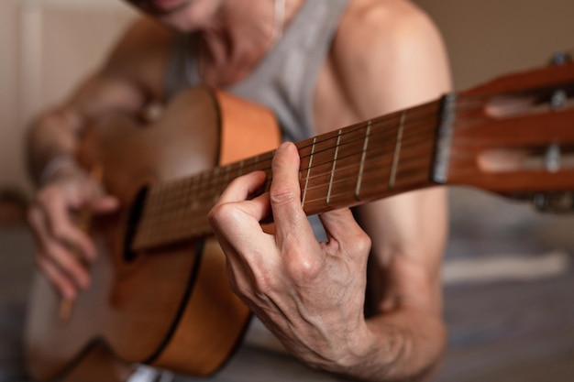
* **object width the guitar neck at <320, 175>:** 2.1 inches
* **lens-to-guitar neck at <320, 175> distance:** 29.8 inches
